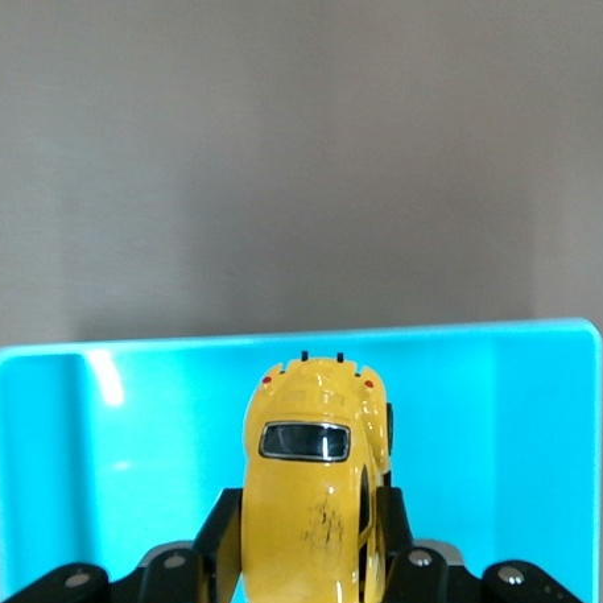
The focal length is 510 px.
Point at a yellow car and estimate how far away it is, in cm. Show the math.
Pixel: (318, 425)
Endpoints: (243, 491), (375, 496)
Size in the image = √((375 − 243)² + (496 − 491)²) = 132 px
Physical size ≈ 3.7 cm
Depth = focal length × physical size / size in the image = 510 × 3.7 / 132 = 14.3 cm
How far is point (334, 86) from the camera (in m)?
0.356
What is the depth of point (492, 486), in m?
0.400
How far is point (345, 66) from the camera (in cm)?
35.7
